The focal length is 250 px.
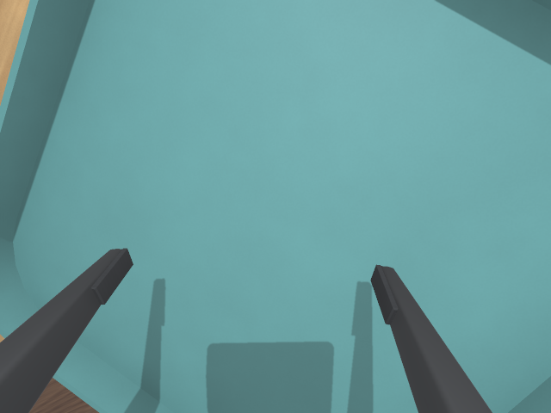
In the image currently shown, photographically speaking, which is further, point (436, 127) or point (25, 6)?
point (25, 6)

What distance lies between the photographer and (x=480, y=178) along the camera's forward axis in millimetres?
100

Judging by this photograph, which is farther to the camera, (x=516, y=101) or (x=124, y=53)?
(x=124, y=53)

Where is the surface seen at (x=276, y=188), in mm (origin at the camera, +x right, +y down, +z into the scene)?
(1, -9, 116)

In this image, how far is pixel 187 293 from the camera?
134 mm

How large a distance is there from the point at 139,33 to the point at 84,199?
8.8cm

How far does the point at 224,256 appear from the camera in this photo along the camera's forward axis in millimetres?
126

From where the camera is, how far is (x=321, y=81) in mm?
105

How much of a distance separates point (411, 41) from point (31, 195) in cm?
20.4

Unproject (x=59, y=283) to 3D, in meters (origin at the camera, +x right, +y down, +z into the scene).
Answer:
(-0.128, 0.046, 0.149)

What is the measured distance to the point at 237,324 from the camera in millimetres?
131

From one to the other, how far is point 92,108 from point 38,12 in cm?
3.9

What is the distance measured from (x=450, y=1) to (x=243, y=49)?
3.16 inches

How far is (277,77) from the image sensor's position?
10.8 centimetres

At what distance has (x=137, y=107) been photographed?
122 mm

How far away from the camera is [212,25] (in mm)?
109

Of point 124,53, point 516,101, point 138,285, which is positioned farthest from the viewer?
point 138,285
